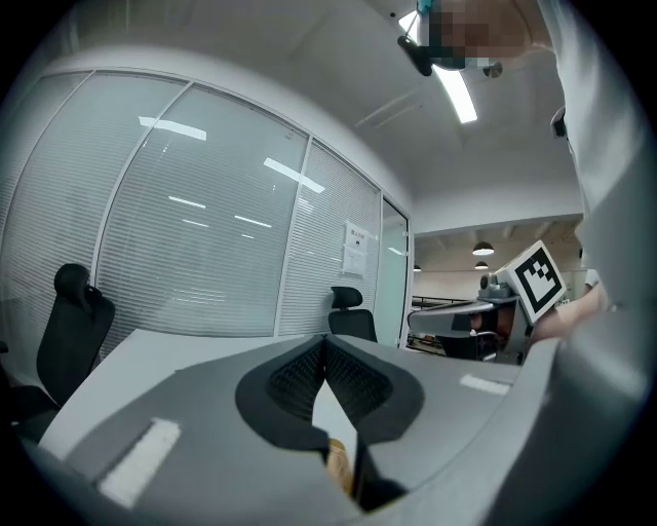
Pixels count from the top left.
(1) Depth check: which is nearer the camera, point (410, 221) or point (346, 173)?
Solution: point (346, 173)
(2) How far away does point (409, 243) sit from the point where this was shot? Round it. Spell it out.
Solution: eight feet
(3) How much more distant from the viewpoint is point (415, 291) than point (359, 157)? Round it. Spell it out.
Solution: thirteen feet
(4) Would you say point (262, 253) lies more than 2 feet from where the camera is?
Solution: yes
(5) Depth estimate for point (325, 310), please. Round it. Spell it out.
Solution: four feet
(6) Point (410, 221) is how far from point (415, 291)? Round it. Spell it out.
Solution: thirteen feet
